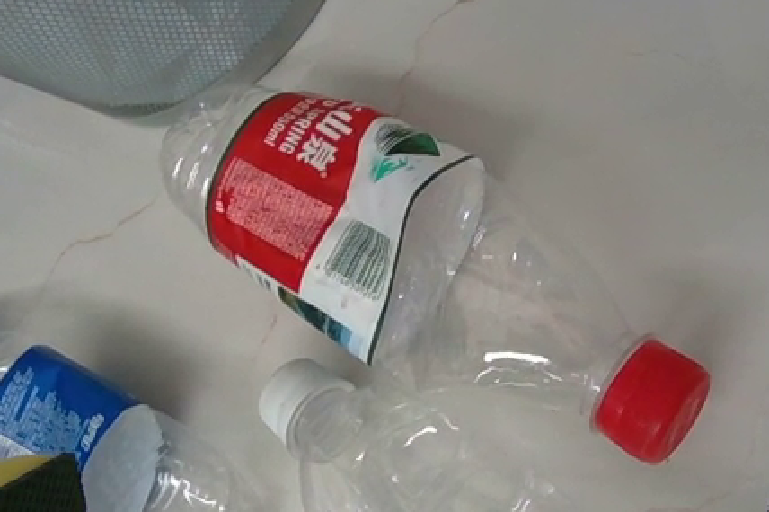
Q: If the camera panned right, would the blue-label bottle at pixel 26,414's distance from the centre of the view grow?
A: yes
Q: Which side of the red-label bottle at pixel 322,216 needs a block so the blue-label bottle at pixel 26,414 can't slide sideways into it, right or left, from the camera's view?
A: left
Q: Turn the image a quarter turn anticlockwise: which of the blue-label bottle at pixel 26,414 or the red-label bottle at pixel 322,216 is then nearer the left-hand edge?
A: the red-label bottle
